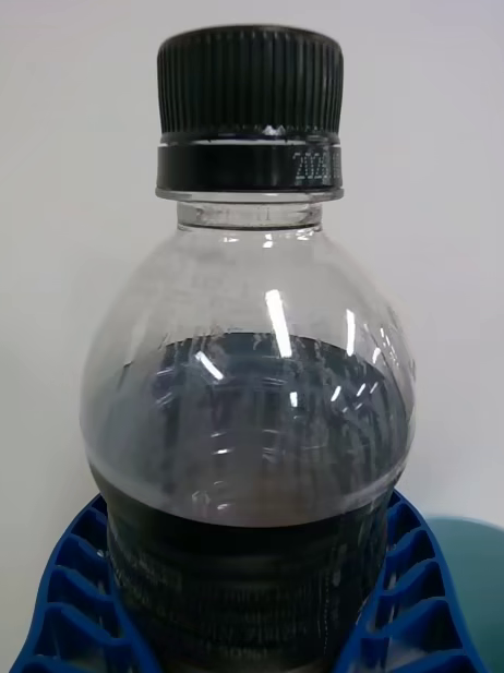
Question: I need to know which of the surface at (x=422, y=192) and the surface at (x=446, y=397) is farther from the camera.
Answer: the surface at (x=446, y=397)

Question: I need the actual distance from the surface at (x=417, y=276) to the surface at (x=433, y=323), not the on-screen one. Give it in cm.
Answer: 4.2 centimeters

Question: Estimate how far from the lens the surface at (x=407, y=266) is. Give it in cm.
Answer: 28.3 centimeters

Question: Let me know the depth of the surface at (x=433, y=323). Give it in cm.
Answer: 31.0 centimeters

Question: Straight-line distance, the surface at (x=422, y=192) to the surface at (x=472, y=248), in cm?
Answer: 6.7 centimeters

